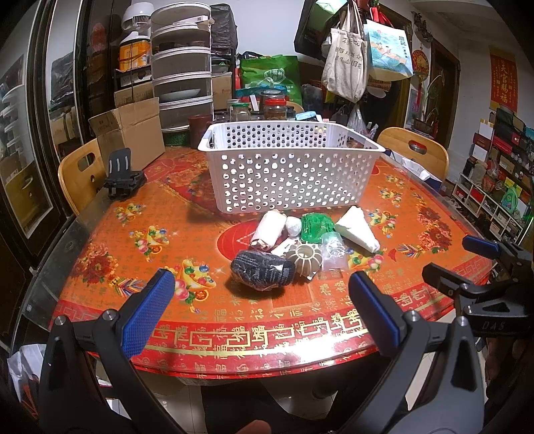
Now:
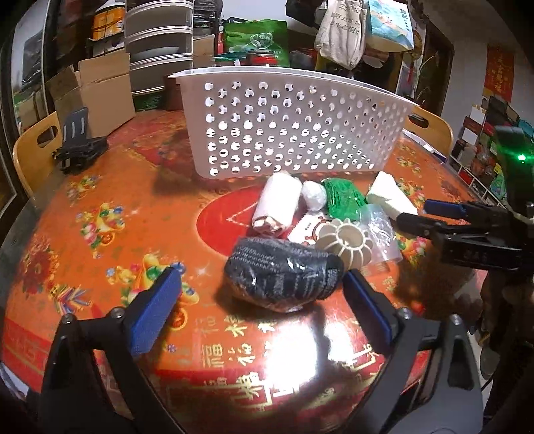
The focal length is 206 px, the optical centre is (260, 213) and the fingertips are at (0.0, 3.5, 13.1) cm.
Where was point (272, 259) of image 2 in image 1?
[255, 260]
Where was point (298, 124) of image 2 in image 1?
[283, 178]
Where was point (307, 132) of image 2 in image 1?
[290, 183]
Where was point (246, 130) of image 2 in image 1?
[249, 184]
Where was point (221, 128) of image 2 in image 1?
[233, 182]
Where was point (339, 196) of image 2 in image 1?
[311, 226]
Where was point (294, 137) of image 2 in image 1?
[281, 186]
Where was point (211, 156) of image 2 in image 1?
[227, 199]
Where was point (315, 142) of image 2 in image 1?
[297, 189]
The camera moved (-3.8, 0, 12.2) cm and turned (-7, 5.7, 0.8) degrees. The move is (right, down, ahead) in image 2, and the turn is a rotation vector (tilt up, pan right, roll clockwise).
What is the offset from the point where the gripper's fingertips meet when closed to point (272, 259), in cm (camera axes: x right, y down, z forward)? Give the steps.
Match in image 1: (255, 260)
Lens distortion: small
Corrected for the turn = (255, 260) rotated by (7, -5.7, -0.8) degrees = (235, 235)
Parallax in x = 235 − 272 = -37 px
Pixels from centre = 235 − 260 = -25 px
Depth = (focal length × move right − pixels from centre × move ahead) ÷ parallax = (206 × (-3.8) − (-25) × 12.2) ÷ (-37) = (-782.8 − (-305)) ÷ (-37) = -477.8 ÷ (-37) = 12.9 cm
Right of the camera = (x − centre x) × depth ÷ focal length = (272 − 260) × 12.9 ÷ 206 = 0.8 cm
Down from the camera = (y − centre y) × depth ÷ focal length = (259 − 213) × 12.9 ÷ 206 = 2.9 cm
From the fingertips = (right, down, depth) − fingertips = (0.8, 2.9, 12.9) − (0.0, 3.5, 13.1) = (0.8, -0.6, -0.2) cm
Between the fingers? yes
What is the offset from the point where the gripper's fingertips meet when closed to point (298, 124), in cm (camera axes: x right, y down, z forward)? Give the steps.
Match in image 1: (283, 178)
Lens distortion: too large to triangulate
Depth ≈ 21.5 cm
Right of the camera ≈ 4.3 cm
Down from the camera ≈ -10.1 cm
From the fingertips = (right, down, depth) − fingertips = (4.3, -10.1, 21.5) − (0.0, 3.5, 13.1) = (4.3, -13.6, 8.4) cm
Between the fingers? no
